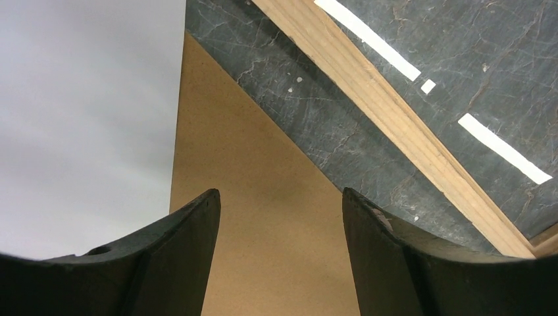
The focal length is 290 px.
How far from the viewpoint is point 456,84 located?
0.524ft

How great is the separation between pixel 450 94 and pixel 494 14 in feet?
0.140

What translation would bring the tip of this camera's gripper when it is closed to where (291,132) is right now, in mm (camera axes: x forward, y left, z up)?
(18, -7, 34)

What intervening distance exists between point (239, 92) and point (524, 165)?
0.193 meters

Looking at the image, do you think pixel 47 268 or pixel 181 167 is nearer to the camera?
pixel 47 268

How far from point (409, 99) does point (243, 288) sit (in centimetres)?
18.0

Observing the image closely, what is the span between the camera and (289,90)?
155 mm

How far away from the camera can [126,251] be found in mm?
71

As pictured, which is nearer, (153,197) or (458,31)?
(458,31)

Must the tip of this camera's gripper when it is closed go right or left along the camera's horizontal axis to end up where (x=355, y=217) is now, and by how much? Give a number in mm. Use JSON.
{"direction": "right", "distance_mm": 32}

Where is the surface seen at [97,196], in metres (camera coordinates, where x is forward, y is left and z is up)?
(0.176, 0.116, -0.023)

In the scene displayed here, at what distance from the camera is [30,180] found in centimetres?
16.7

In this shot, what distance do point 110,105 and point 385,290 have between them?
0.155 m

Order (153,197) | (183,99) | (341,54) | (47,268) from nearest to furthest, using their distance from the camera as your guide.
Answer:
(47,268) < (341,54) < (183,99) < (153,197)

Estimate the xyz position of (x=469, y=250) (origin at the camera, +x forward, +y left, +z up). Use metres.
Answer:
(0.071, -0.047, -0.023)

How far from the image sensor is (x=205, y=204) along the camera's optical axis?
119 mm

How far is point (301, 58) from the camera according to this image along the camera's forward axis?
0.148 metres

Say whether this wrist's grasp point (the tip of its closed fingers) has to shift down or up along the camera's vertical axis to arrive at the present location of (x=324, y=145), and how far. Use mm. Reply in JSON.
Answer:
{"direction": "up", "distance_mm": 27}

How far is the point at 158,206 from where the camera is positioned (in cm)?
18.2

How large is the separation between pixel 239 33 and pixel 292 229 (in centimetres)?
12.9

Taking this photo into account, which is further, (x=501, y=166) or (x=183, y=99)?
(x=501, y=166)

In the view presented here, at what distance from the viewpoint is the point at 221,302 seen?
8.95 inches

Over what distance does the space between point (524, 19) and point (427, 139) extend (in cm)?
7.8

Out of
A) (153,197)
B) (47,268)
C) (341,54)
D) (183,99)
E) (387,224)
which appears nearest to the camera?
(47,268)

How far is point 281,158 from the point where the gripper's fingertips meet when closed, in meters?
0.029

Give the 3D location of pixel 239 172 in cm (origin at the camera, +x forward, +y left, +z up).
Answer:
(17.5, 2.7, -0.8)

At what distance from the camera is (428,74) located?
0.156 m
